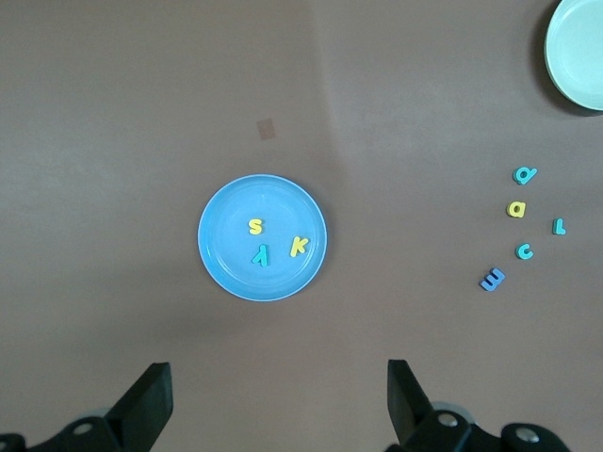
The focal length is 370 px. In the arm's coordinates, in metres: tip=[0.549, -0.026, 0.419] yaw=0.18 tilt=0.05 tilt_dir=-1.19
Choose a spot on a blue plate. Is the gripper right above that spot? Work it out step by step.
Blue plate: at (252, 264)
Where the gripper would land: (295, 234)
Error right in the image ~ -0.071 m
Error up in the image ~ -0.047 m
Image right, in the arm's axes = (cos(yaw), sin(yaw)) = (cos(0.18), sin(0.18)) = (0.984, 0.179)
Image up, in the arm's axes = (-sin(yaw), cos(yaw)) = (-0.179, 0.984)
Move = error right * image right + error up * image up = -0.071 * (0.984, 0.179) + (-0.047) * (-0.179, 0.984) = (-0.061, -0.059) m
Target = tip + move = (0.549, -0.026) + (-0.061, -0.059) = (0.488, -0.085) m
Distance to move = sqrt((-0.061)**2 + (-0.059)**2) = 0.085 m
Lined up (within 0.02 m)? 0.085 >= 0.02, so no
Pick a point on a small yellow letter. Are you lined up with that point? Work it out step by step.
Small yellow letter: at (298, 242)
Where the gripper would land: (295, 234)
Error right in the image ~ 0.004 m
Error up in the image ~ -0.013 m
Image right, in the arm's axes = (cos(yaw), sin(yaw)) = (cos(0.18), sin(0.18)) = (0.984, 0.179)
Image up, in the arm's axes = (-sin(yaw), cos(yaw)) = (-0.179, 0.984)
Move = error right * image right + error up * image up = 0.004 * (0.984, 0.179) + (-0.013) * (-0.179, 0.984) = (0.006, -0.012) m
Target = tip + move = (0.549, -0.026) + (0.006, -0.012) = (0.555, -0.038) m
Distance to move = sqrt(0.006**2 + (-0.012)**2) = 0.013 m
Lined up (within 0.02 m)? 0.013 < 0.02, so yes
